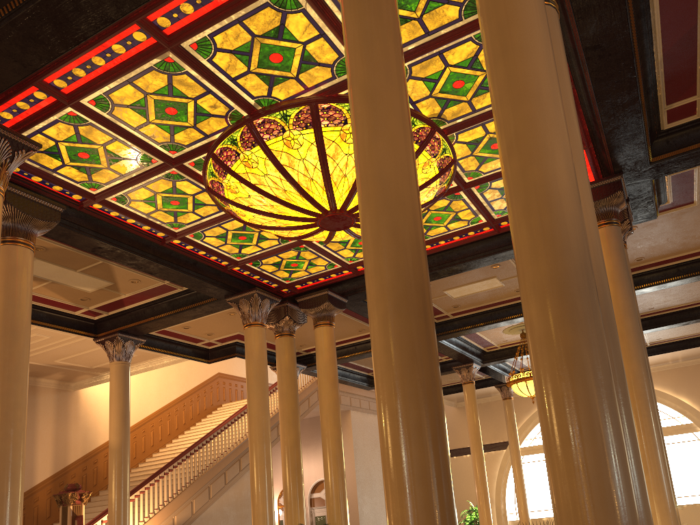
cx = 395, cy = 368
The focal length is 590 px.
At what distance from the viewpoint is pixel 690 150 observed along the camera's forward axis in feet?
23.0

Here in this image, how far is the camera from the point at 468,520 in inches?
653

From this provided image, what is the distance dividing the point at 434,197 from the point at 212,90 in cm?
298

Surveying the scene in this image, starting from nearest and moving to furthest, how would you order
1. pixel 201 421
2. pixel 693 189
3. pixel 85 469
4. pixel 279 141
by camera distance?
pixel 279 141 → pixel 693 189 → pixel 85 469 → pixel 201 421

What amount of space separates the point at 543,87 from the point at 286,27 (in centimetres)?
298

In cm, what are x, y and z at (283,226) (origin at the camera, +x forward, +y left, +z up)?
(726, 141, 173)

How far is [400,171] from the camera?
3.22 metres

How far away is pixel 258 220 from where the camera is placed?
7246 mm

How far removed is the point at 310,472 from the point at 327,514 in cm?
1232

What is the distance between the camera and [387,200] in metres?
3.16

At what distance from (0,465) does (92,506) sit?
33.3ft

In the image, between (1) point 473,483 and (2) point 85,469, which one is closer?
(2) point 85,469

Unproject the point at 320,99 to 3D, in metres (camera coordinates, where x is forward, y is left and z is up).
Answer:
(5.69, 0.77, 2.57)

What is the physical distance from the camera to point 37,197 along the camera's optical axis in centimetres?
636

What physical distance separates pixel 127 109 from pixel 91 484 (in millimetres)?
12698

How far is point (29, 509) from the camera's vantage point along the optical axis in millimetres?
14145

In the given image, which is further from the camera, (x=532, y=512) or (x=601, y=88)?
(x=532, y=512)

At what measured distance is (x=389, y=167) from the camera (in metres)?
3.21

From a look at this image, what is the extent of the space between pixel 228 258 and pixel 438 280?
3.88 metres

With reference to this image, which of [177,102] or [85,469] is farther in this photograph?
[85,469]

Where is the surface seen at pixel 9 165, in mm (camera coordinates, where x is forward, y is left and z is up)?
(5380, 3534, 1840)

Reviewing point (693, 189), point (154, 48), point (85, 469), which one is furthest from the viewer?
point (85, 469)

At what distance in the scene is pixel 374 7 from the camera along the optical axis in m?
3.44
